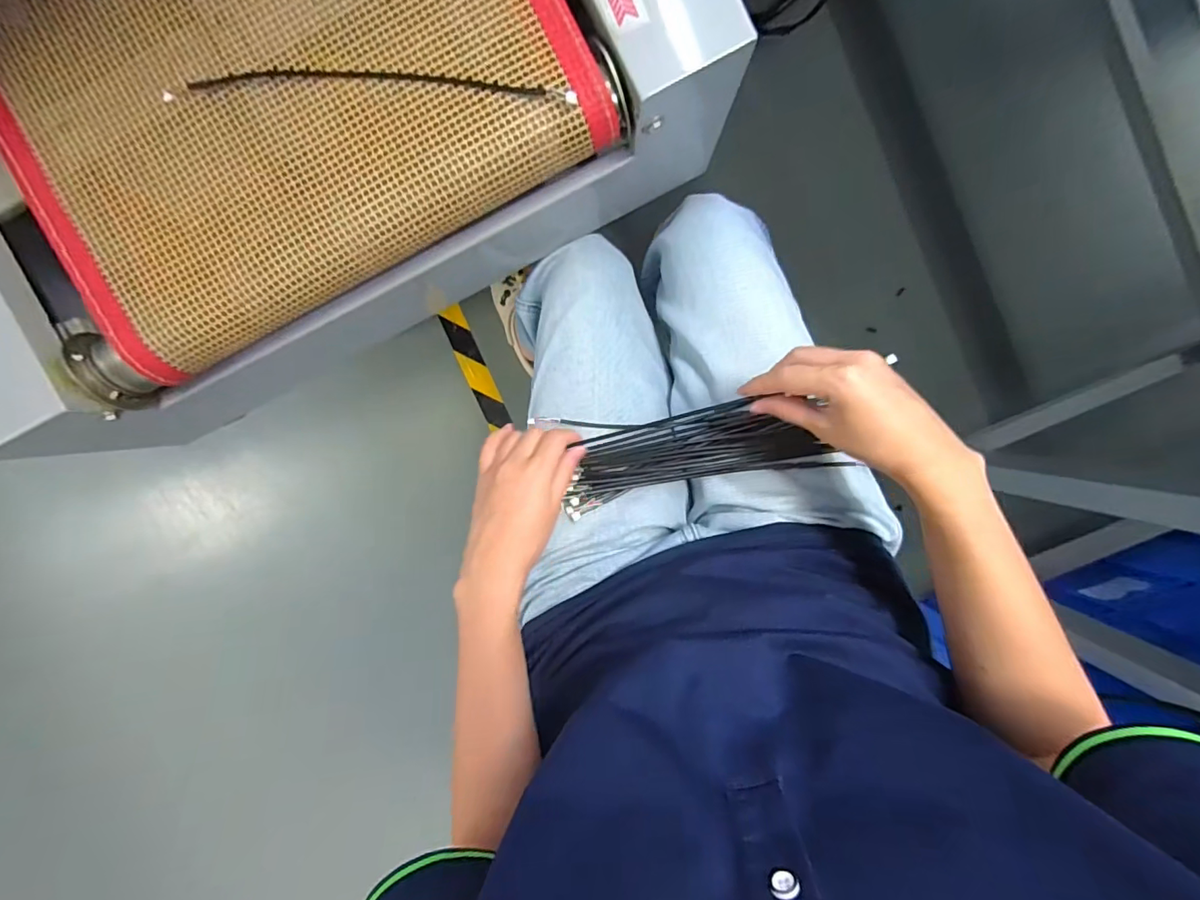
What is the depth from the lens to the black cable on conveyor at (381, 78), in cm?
34.8
